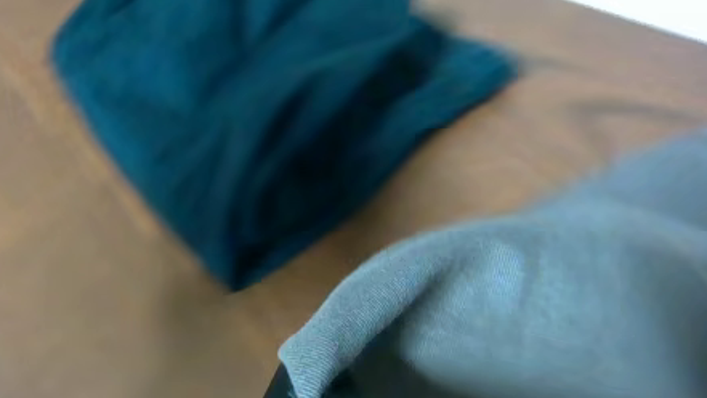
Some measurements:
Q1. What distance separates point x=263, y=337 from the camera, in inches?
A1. 11.3 in

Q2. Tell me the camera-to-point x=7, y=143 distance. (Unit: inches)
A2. 16.7 in

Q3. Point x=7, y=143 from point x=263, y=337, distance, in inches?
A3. 12.3 in

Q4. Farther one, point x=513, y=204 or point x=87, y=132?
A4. Point x=87, y=132

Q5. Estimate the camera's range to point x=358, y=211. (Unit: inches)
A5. 12.9 in

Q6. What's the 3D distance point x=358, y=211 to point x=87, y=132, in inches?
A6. 9.8 in

